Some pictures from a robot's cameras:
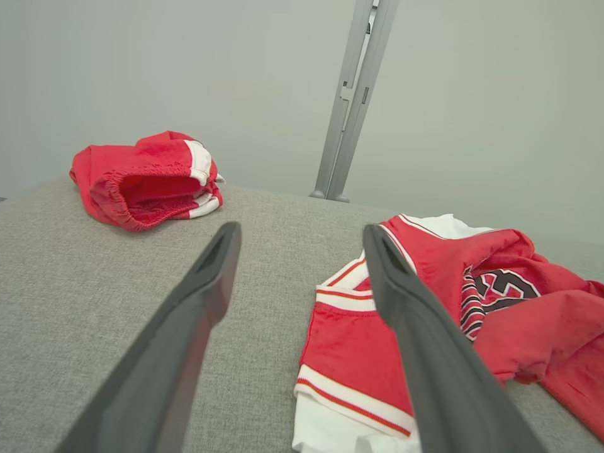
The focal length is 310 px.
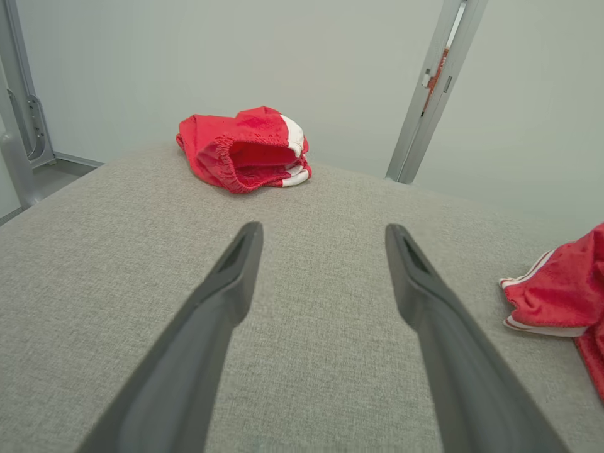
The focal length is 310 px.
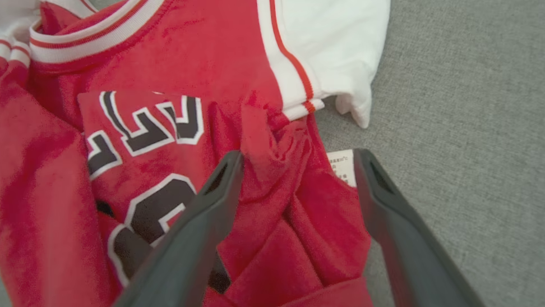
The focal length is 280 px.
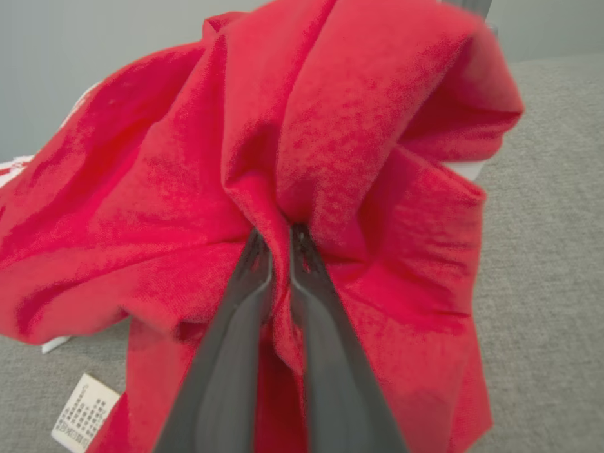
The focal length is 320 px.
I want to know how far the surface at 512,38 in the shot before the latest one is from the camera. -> 153mm
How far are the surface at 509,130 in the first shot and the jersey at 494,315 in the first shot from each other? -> 656mm
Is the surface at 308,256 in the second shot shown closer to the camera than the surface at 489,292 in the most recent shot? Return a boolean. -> false
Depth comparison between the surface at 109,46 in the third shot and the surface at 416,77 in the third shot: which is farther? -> the surface at 109,46 in the third shot
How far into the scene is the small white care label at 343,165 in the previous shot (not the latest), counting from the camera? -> 136mm
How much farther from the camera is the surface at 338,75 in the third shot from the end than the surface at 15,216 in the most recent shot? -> 544mm
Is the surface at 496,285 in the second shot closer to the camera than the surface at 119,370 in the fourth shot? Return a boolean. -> false
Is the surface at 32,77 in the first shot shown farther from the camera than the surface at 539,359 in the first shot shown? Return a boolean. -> true
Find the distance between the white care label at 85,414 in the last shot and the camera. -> 119mm
